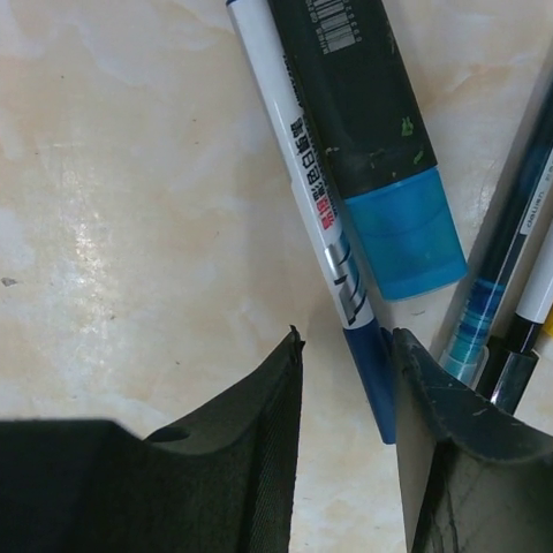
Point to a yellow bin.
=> I'd need a view that shows the yellow bin, and this one doesn't.
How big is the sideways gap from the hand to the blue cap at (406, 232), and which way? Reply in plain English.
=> Probably 0.6 inches right.
